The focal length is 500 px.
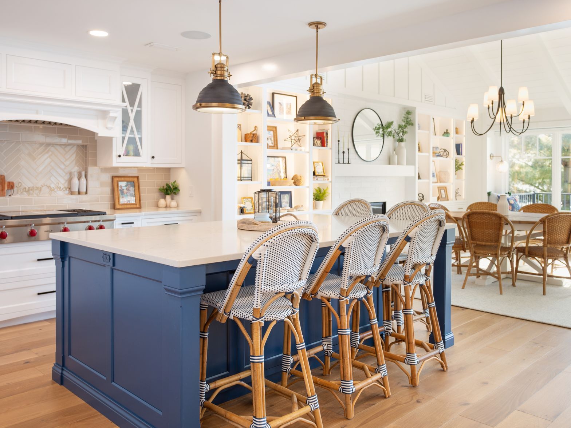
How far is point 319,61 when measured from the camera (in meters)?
4.53

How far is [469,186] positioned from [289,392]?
25.8 feet

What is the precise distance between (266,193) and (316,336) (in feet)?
3.48

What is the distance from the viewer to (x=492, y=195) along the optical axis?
9.04 meters

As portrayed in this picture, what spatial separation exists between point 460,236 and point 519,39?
2818 mm

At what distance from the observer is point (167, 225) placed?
11.9ft

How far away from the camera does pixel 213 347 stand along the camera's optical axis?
2728 mm

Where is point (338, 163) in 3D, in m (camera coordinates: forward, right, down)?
(6.93, 0.72, -0.69)

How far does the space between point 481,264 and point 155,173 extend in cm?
461

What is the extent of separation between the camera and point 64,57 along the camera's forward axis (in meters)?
4.68

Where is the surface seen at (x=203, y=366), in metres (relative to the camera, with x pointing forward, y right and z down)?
(2.58, -0.43, 0.79)

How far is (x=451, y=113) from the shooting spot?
8962 mm

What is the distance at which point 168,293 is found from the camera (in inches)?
88.0

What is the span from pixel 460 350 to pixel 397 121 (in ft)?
16.3

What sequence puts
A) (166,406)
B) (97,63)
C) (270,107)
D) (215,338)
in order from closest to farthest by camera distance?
(166,406) < (215,338) < (97,63) < (270,107)

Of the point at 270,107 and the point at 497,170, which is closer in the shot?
the point at 270,107

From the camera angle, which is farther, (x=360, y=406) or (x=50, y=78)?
(x=50, y=78)

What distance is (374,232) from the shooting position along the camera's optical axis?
2.69 meters

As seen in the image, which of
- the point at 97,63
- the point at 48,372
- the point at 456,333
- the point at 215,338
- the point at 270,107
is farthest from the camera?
the point at 270,107

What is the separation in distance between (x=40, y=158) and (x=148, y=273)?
3287 mm

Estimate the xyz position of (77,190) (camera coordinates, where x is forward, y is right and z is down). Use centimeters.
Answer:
(524, -217, -25)

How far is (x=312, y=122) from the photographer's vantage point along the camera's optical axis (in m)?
3.91

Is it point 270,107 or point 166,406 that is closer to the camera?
point 166,406
